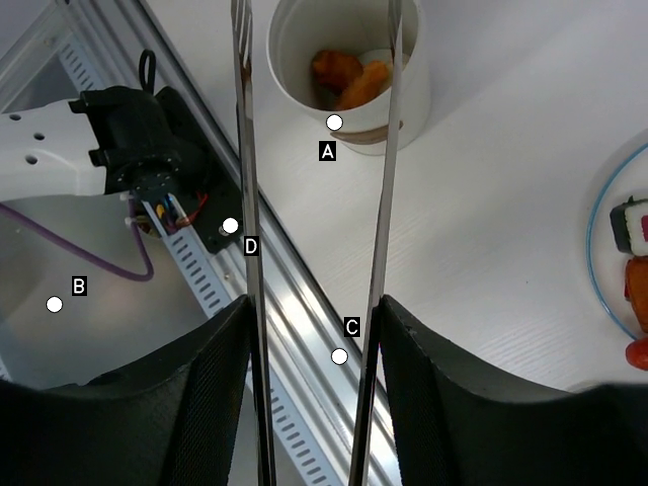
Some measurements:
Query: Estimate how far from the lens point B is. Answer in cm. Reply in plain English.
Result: Point B sits about 54.7 cm away.
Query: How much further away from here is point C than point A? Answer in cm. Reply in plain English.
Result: About 14.4 cm further away.
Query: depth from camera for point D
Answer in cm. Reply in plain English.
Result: 44.7 cm, roughly.
